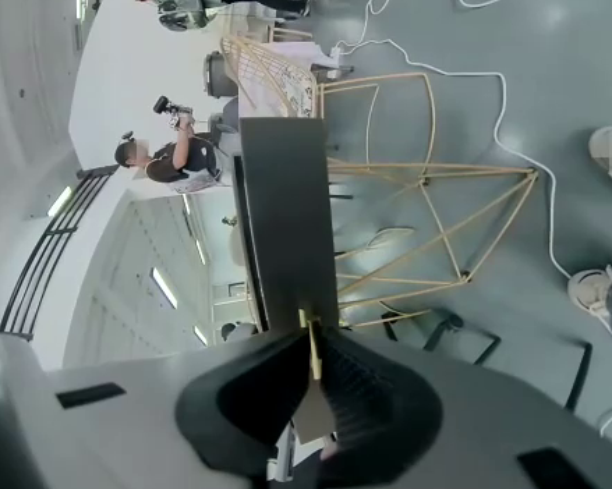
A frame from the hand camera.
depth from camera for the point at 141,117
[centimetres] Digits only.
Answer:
251.4
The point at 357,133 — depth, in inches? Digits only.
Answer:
43.2
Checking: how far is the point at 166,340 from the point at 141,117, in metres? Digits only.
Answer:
3.894
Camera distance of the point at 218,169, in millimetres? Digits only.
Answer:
1474
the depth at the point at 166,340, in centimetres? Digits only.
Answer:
347.1
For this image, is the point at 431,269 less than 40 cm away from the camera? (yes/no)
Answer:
no
